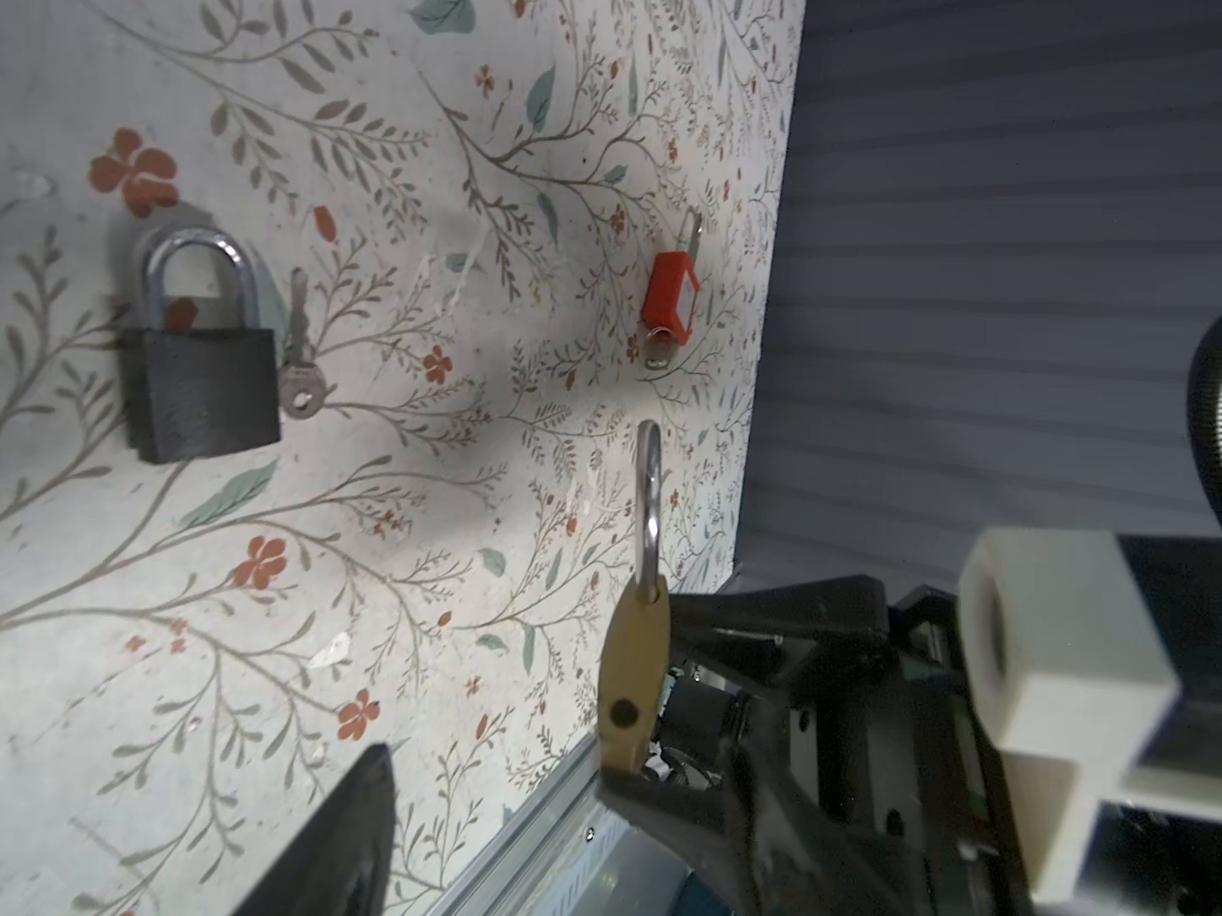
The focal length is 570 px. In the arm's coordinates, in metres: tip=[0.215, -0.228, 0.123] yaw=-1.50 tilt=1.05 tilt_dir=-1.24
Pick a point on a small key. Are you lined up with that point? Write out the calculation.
Small key: at (305, 387)
Going straight down, the gripper lands at: (188, 602)
Error right in the picture ≈ 0.039 m
Error up in the picture ≈ 0.048 m
Picture right, in the arm's axes = (cos(yaw), sin(yaw)) = (cos(-1.50), sin(-1.50)) = (0.071, -0.997)
Picture up, in the arm's axes = (-sin(yaw), cos(yaw)) = (0.997, 0.071)
Move = error right × picture right + error up × picture up = 0.039 × (0.071, -0.997) + 0.048 × (0.997, 0.071) = (0.051, -0.035) m
Target = tip + move = (0.215, -0.228) + (0.051, -0.035) = (0.266, -0.263) m
Distance to move = √(0.051² + (-0.035)²) = 0.062 m
Lined up (within 0.02 m)? 0.062 ≥ 0.02, so no
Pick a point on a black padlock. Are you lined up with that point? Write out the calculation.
Black padlock: at (203, 400)
Going straight down, the gripper lands at: (188, 602)
Error right in the picture ≈ 0.004 m
Error up in the picture ≈ 0.050 m
Picture right, in the arm's axes = (cos(yaw), sin(yaw)) = (cos(-1.50), sin(-1.50)) = (0.071, -0.997)
Picture up, in the arm's axes = (-sin(yaw), cos(yaw)) = (0.997, 0.071)
Move = error right × picture right + error up × picture up = 0.004 × (0.071, -0.997) + 0.050 × (0.997, 0.071) = (0.050, 0.000) m
Target = tip + move = (0.215, -0.228) + (0.050, 0.000) = (0.265, -0.228) m
Distance to move = √(0.050² + 0.000²) = 0.050 m
Lined up (within 0.02 m)? 0.050 ≥ 0.02, so no
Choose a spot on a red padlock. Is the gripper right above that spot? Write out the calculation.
Red padlock: at (671, 295)
Going straight down, the gripper lands at: (188, 602)
Error right in the picture ≈ 0.292 m
Error up in the picture ≈ 0.075 m
Picture right, in the arm's axes = (cos(yaw), sin(yaw)) = (cos(-1.50), sin(-1.50)) = (0.071, -0.997)
Picture up, in the arm's axes = (-sin(yaw), cos(yaw)) = (0.997, 0.071)
Move = error right × picture right + error up × picture up = 0.292 × (0.071, -0.997) + 0.075 × (0.997, 0.071) = (0.096, -0.286) m
Target = tip + move = (0.215, -0.228) + (0.096, -0.286) = (0.311, -0.514) m
Distance to move = √(0.096² + (-0.286)²) = 0.302 m
Lined up (within 0.02 m)? 0.302 ≥ 0.02, so no
